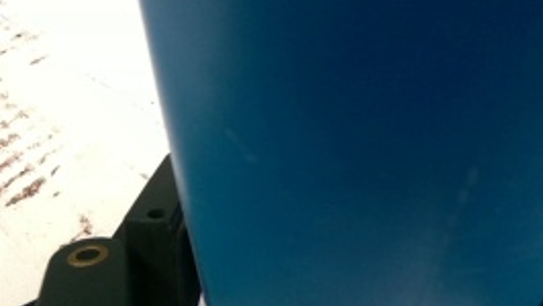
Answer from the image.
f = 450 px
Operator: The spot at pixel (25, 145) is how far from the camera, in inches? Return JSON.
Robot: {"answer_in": 7.9}
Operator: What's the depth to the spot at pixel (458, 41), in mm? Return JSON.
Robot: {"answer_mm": 33}
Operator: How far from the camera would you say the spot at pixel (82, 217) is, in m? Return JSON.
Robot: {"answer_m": 0.175}
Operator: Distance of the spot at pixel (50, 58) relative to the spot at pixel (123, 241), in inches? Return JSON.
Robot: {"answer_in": 8.2}
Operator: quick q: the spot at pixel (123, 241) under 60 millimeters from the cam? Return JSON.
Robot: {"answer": false}
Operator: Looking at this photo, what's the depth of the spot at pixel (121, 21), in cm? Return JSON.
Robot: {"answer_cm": 27.4}
